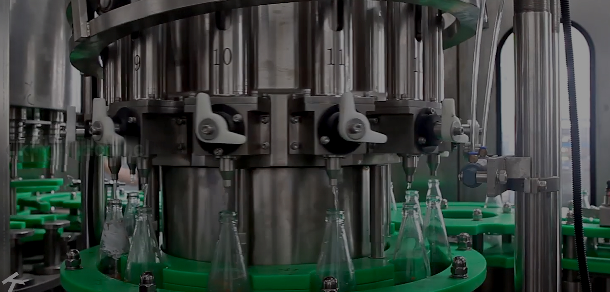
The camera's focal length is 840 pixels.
est. length of the metal support column located at x=378, y=209 (metres): 0.24
the clear glass bottle located at x=113, y=240 measured width (metres): 0.08
the stainless steel cylinder located at x=267, y=216 max extent (metres): 0.51
the clear glass bottle located at x=113, y=240 long side (metres): 0.21
the metal support column located at x=378, y=209 grasp width (metres): 0.04
the stainless steel cylinder located at x=267, y=216 camera range (metres): 2.08
